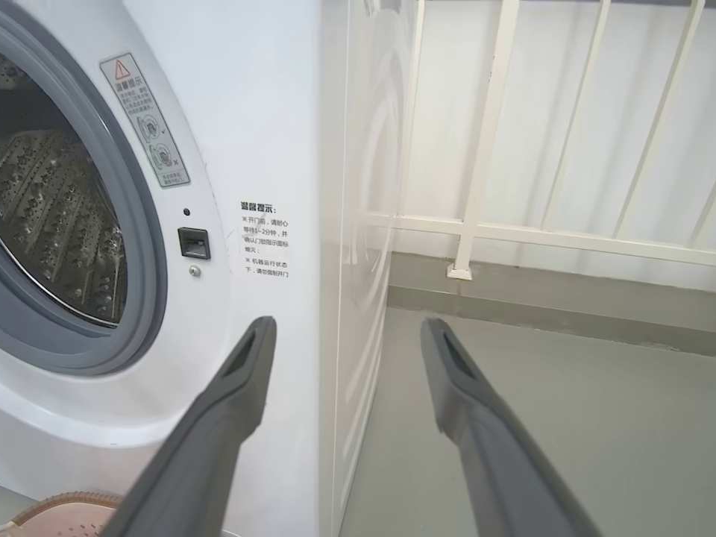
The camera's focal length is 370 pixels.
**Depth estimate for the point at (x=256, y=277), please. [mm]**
238 millimeters

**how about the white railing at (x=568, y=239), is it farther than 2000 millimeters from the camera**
Nope

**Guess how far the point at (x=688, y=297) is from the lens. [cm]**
114.0 centimeters

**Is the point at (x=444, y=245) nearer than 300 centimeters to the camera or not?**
Yep

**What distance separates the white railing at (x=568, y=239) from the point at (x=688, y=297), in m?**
0.420 meters

